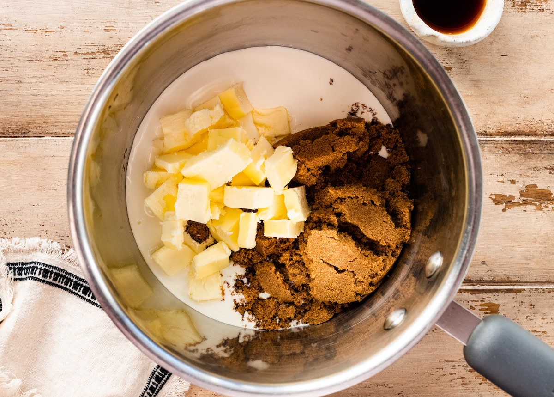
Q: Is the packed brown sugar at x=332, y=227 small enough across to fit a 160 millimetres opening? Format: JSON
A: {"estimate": true}
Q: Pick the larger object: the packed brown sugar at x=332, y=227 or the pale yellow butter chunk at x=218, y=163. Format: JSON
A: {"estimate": "packed brown sugar"}
